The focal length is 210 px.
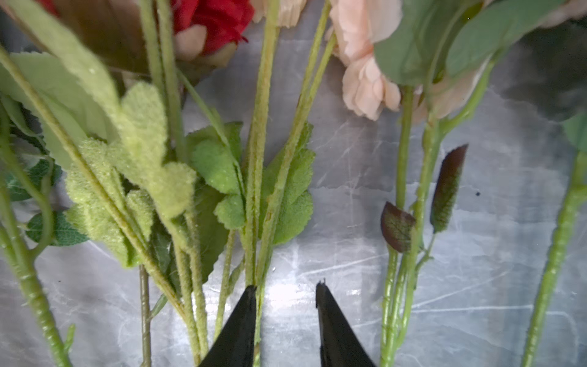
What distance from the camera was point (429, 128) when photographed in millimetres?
91

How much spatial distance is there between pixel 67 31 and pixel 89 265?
0.134 m

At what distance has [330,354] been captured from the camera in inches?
2.81

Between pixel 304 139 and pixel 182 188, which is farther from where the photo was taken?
pixel 304 139

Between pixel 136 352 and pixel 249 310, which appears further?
pixel 136 352

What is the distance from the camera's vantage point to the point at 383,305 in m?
0.113

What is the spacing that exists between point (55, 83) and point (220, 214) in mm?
106

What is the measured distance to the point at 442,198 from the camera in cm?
9.3

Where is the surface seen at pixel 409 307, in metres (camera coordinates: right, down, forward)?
(0.065, 0.064, 0.109)

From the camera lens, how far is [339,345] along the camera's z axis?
0.204 feet

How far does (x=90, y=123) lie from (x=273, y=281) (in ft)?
0.419

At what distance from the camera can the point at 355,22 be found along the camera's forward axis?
0.086m

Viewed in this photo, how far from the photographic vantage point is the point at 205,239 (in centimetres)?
9.9

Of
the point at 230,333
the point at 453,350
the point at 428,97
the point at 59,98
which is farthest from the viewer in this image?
the point at 453,350

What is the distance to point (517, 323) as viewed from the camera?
5.13 inches

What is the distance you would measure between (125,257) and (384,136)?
5.77 inches

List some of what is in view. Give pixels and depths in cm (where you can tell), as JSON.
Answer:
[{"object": "peach spray", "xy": [258, 158], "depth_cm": 9.4}, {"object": "smooth pink-flower stem", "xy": [402, 152]}]

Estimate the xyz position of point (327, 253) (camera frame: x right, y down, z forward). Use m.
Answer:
(0.025, 0.043, 0.127)
